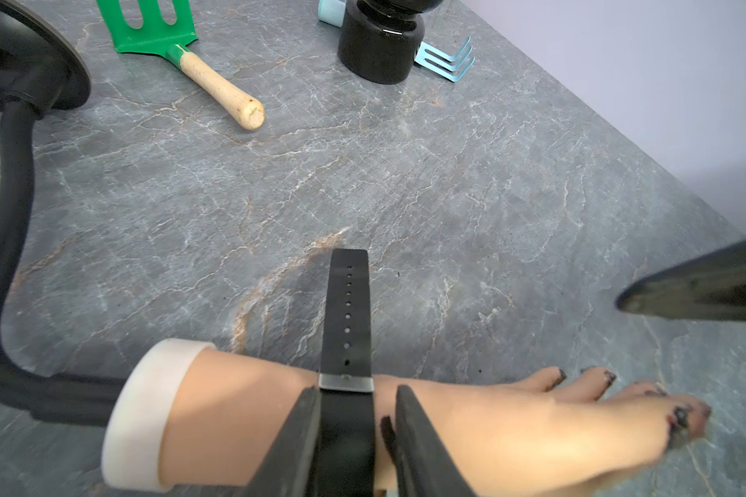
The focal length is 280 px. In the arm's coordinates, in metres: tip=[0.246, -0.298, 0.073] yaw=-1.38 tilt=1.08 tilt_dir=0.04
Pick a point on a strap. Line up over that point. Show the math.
Strap: at (346, 458)
Going straight down, the gripper lands at: (352, 402)
Error right in the image ≈ -0.005 m
Error up in the image ≈ -0.014 m
Image right, in the arm's axes = (cos(yaw), sin(yaw)) = (cos(-1.38), sin(-1.38)) = (0.190, -0.982)
Image up, in the arm's axes = (-sin(yaw), cos(yaw)) = (0.982, 0.190)
Move = error right · image right + error up · image up = -0.005 · (0.190, -0.982) + (-0.014) · (0.982, 0.190) = (-0.015, 0.002) m
Target = tip + move = (0.246, -0.298) + (-0.015, 0.002) = (0.231, -0.296) m
Distance to move = √((-0.015)² + 0.002²) = 0.015 m
Lined up already (within 0.02 m)? 0.015 < 0.02, so yes
